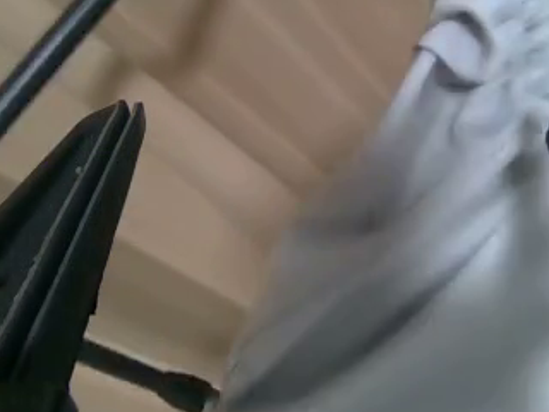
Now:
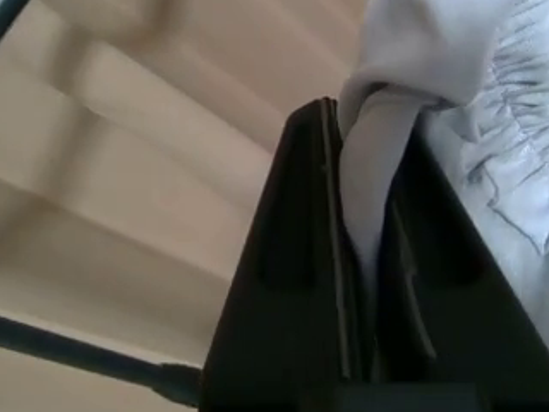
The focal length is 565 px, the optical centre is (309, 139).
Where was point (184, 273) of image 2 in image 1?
[189, 291]
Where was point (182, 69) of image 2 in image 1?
[205, 99]
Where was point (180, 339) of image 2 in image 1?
[175, 347]
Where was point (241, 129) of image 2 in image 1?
[249, 153]
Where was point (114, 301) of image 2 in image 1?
[123, 312]
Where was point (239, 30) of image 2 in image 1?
[259, 66]
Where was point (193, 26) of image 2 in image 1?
[218, 60]
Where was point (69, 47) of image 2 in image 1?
[108, 74]
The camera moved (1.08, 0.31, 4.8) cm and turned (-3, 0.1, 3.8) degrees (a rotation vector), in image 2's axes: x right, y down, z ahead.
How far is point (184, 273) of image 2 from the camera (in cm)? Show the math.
Match in image 1: (189, 291)
Lens distortion: small
Corrected for the turn = (189, 291) rotated by (3, -0.1, -3.8) degrees = (199, 267)
Parallax in x = 199 - 184 = 15 px
Pixels from centre = 199 - 309 = -110 px
Depth = (focal length * move right - pixels from centre * move ahead) / parallax = (565 * 1.08 - (-110) * 4.8) / 15 = (610.2 - (-528)) / 15 = 1138.2 / 15 = 75.9 cm
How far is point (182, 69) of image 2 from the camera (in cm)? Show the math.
Match in image 1: (205, 99)
Lens distortion: small
Corrected for the turn = (205, 99) rotated by (3, -0.1, -3.8) degrees = (200, 76)
Parallax in x = 200 - 182 = 18 px
Pixels from centre = 200 - 309 = -109 px
Depth = (focal length * move right - pixels from centre * move ahead) / parallax = (565 * 1.08 - (-109) * 4.8) / 18 = (610.2 - (-523.2)) / 18 = 1133.4 / 18 = 63.0 cm
